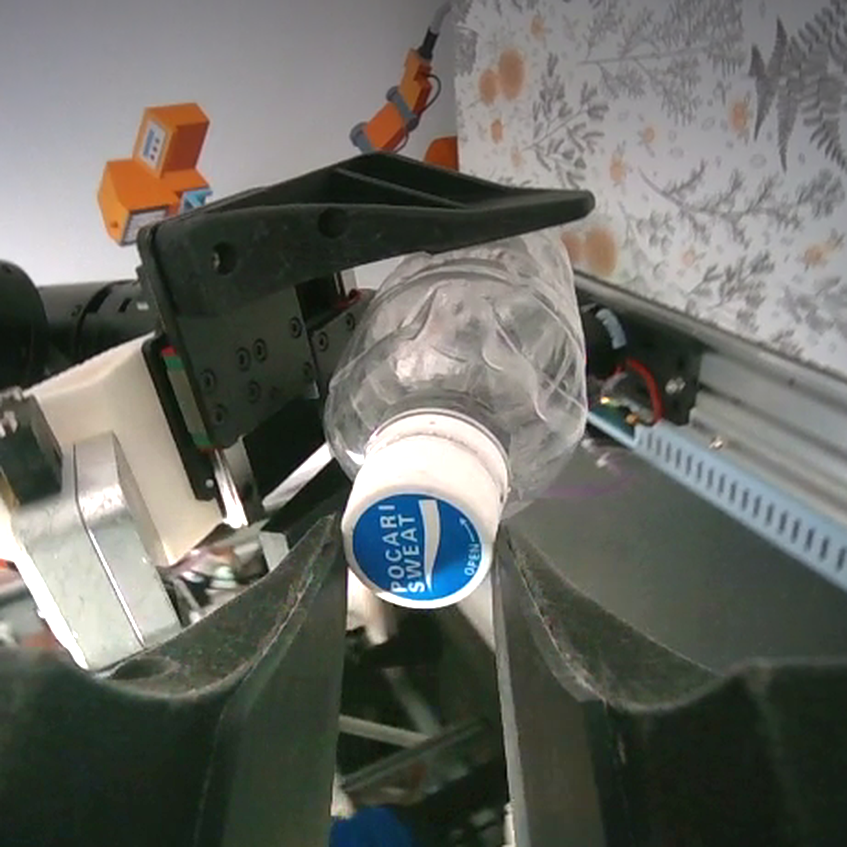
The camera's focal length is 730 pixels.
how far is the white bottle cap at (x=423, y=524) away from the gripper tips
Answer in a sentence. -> The gap between the jaw tips and the white bottle cap at (x=423, y=524) is about 2.0 centimetres.
